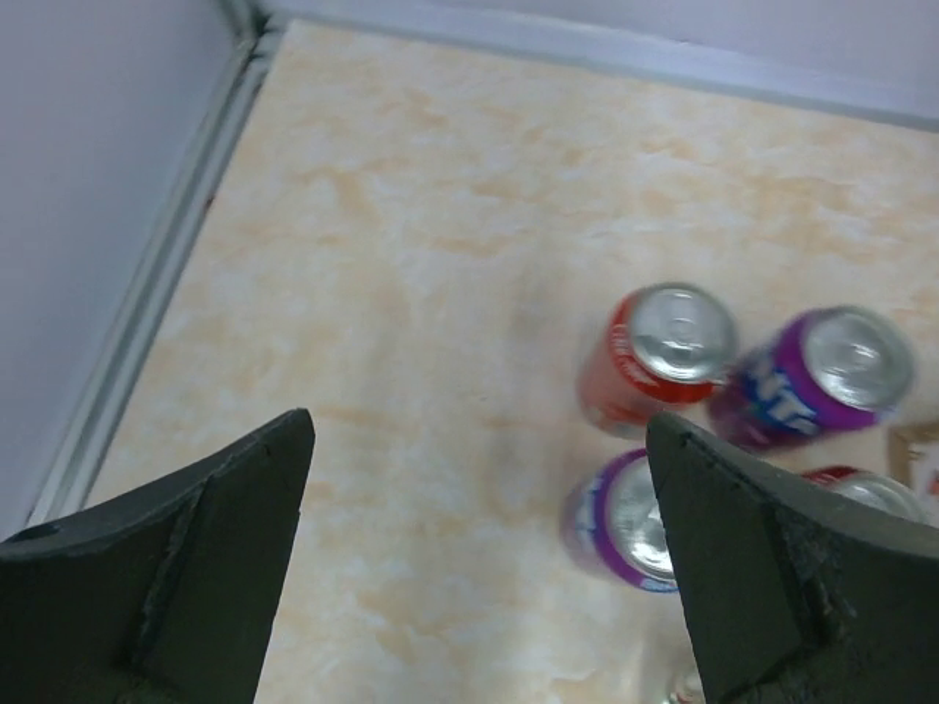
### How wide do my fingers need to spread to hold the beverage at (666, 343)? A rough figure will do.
59 millimetres.

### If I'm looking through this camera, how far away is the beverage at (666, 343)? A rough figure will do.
277 millimetres.

